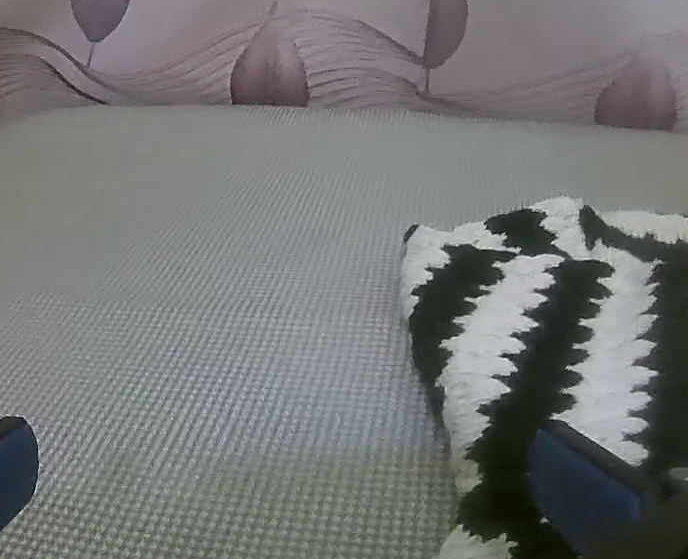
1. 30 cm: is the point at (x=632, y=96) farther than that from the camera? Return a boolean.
true
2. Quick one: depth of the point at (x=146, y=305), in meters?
Roughly 0.290 m from the viewpoint.
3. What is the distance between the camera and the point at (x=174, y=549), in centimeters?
Around 18.4 cm.
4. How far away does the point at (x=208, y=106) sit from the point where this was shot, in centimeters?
51.7 cm from the camera.
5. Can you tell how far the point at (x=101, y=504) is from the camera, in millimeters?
Approximately 197 mm.
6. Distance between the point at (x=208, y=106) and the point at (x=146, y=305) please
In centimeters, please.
26.4 cm or so.
